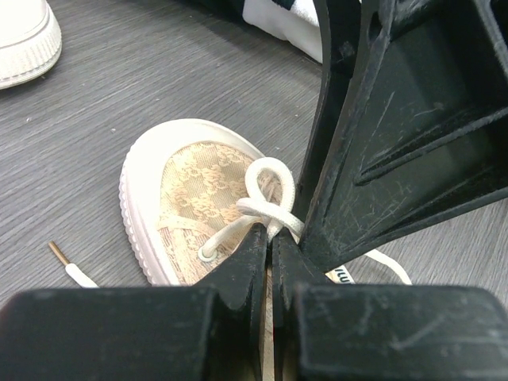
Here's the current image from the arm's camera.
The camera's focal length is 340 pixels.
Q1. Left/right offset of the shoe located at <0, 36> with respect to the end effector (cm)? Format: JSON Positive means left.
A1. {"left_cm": 16.5}

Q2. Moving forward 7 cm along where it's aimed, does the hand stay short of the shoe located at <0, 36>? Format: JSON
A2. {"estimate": true}

